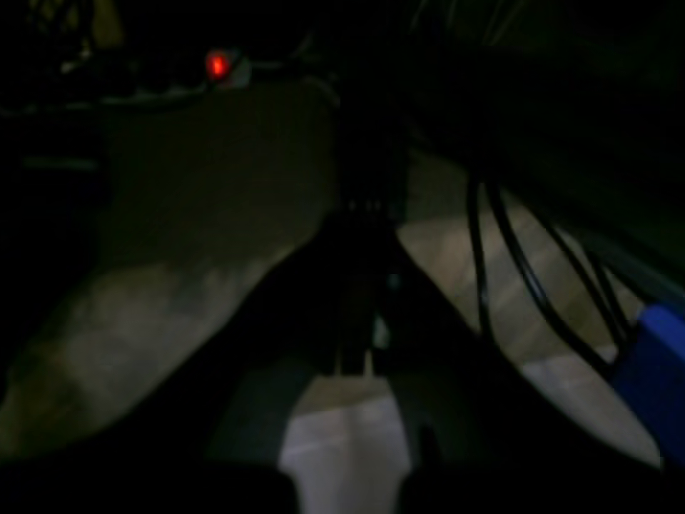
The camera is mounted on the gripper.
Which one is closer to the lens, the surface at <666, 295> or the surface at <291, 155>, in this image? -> The surface at <666, 295> is closest.
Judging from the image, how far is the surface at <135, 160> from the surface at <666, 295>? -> ~23.1 in
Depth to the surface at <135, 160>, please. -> 21.2 in from the camera.
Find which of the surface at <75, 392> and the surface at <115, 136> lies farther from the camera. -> It's the surface at <75, 392>.
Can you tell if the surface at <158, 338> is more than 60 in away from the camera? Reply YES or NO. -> NO.
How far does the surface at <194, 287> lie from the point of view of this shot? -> The depth is 25.9 in.
